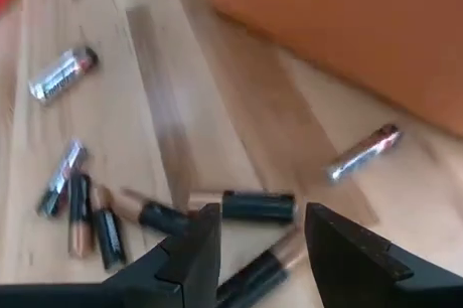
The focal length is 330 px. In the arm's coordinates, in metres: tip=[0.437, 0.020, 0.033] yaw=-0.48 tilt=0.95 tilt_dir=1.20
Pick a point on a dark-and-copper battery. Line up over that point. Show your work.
Dark-and-copper battery: pixel (255, 271)
Going straight down, the gripper lands at: (274, 249)
Offset right in the picture ≈ -0.007 m
Offset up in the picture ≈ -0.010 m
Picture right, in the arm's axes = (cos(yaw), sin(yaw)) = (cos(-0.48), sin(-0.48)) = (0.887, -0.462)
Picture up, in the arm's axes = (-sin(yaw), cos(yaw)) = (0.462, 0.887)
Move = offset right × picture right + offset up × picture up = -0.007 × (0.887, -0.462) + (-0.010) × (0.462, 0.887) = (-0.011, -0.006) m
Goal = tip + move = (0.437, 0.020) + (-0.011, -0.006) = (0.426, 0.014) m
Length of the move = √((-0.011)² + (-0.006)²) = 0.013 m
Already lined up (within 0.02 m)? 0.013 < 0.02, so yes
